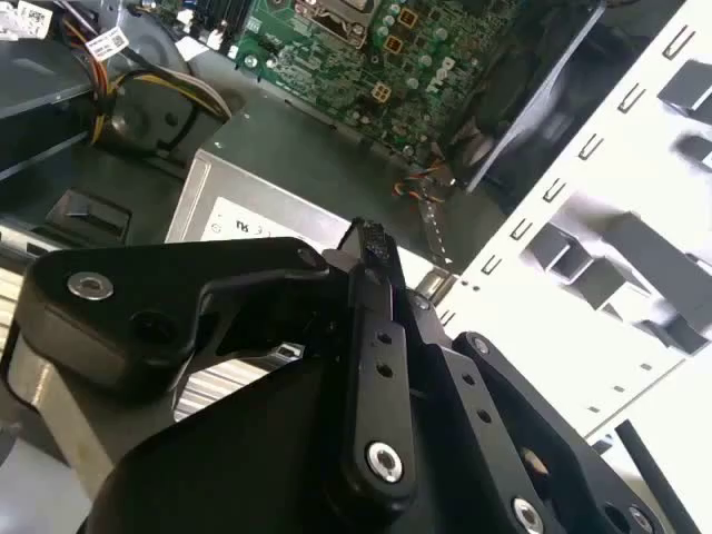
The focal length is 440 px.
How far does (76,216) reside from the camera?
0.730 ft

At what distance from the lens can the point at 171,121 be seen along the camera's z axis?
346mm

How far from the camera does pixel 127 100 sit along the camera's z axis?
1.110 ft

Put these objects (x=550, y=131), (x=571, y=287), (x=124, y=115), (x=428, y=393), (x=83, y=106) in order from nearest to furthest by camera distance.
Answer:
(x=428, y=393), (x=550, y=131), (x=83, y=106), (x=124, y=115), (x=571, y=287)

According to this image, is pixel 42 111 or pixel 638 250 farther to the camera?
pixel 638 250

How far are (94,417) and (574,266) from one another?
38.0 centimetres

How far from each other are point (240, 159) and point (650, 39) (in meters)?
0.176

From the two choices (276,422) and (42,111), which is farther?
(42,111)

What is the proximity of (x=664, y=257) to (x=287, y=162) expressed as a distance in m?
0.290

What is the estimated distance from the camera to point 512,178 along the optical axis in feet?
0.677

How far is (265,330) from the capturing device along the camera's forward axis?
4.17 inches

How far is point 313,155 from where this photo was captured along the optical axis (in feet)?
0.893

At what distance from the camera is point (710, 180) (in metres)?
0.360

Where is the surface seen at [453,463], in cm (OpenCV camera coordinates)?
(1.7, 3.3, 7.4)

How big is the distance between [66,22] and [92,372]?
0.318 meters

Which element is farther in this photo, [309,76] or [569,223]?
[569,223]

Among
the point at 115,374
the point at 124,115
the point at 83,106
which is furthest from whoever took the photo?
the point at 124,115

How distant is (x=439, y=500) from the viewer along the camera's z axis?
0.068 m

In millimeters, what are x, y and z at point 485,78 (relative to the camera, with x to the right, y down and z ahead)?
(78, -112, 260)

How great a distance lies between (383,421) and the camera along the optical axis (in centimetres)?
6.9

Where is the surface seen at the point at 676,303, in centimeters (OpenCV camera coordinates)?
(22.3, 2.6, 30.1)

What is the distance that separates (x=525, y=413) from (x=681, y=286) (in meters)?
0.284

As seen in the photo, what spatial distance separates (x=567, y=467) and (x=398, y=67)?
293 mm
